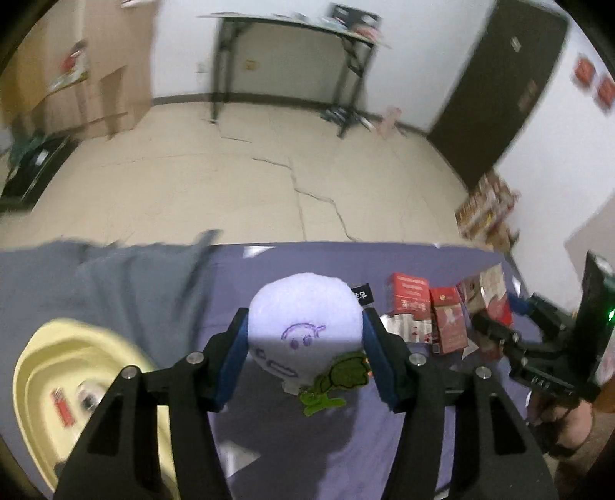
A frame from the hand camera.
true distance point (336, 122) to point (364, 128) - 0.30m
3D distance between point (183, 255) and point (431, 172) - 2.11m
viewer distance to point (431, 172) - 1.77m
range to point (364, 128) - 1.86m
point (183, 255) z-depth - 0.23m
